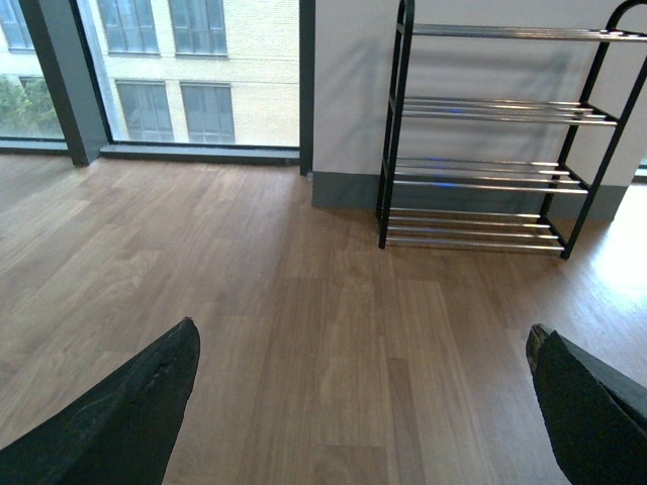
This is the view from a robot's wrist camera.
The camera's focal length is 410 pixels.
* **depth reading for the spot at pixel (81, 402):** 7.0 centimeters
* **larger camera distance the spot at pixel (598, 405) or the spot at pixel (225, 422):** the spot at pixel (225, 422)
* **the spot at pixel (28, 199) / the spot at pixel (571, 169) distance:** 166.4 centimeters
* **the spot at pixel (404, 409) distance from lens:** 64.2 centimeters
